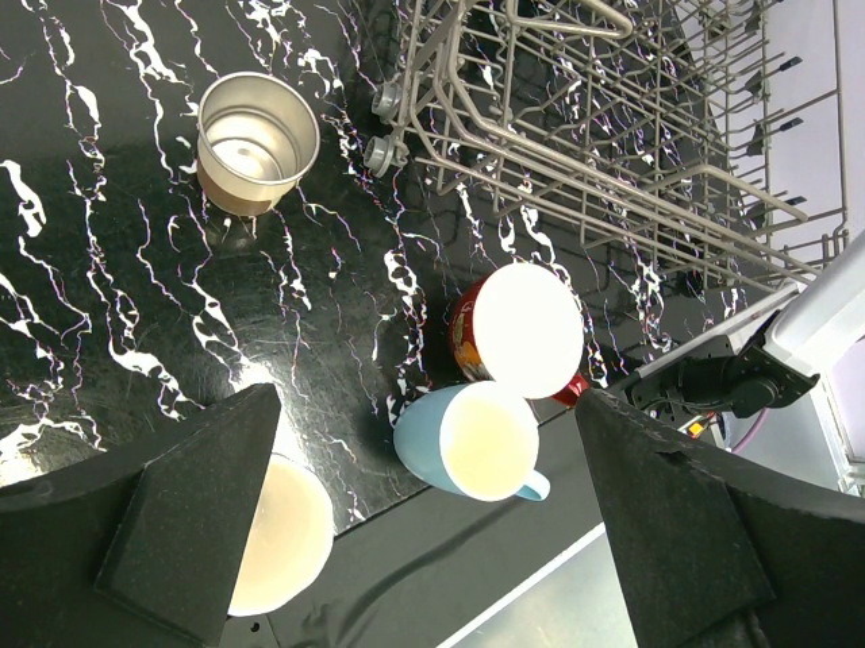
3D distance between the blue cup near 466,438 and the rack near 619,120 (mm) = 472
the blue cup len (mm) = 115
the blue cup physical width (mm) = 77
